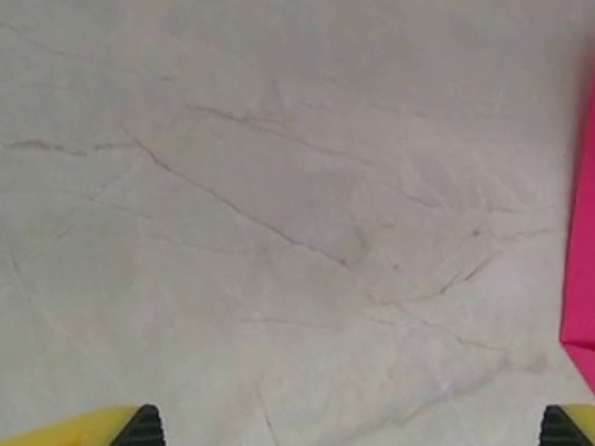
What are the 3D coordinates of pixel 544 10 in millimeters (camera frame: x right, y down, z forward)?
(73, -63, 210)

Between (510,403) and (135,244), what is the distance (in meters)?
0.109

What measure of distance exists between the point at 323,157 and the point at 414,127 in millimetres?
27

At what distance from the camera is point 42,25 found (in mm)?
171

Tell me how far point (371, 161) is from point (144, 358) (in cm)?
7.4

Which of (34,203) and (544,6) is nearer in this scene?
(34,203)

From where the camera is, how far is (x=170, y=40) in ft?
0.589

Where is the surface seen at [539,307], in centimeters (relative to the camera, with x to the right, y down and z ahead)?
(6.8, 2.3, 20.6)

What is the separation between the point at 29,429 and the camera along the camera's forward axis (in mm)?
169

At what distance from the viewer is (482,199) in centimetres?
20.2

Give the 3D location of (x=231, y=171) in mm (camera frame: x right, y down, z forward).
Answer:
(-16, -13, 183)

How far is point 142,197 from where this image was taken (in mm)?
177

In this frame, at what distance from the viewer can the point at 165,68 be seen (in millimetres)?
179

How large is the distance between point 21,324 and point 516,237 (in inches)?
5.05

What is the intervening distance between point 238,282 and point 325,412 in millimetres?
39

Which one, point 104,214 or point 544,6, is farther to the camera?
point 544,6

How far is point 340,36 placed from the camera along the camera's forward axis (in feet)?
0.630

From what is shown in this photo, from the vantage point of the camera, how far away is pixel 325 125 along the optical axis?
7.48 inches

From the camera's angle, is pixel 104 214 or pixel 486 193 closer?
pixel 104 214

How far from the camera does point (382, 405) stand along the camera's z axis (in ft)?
0.631
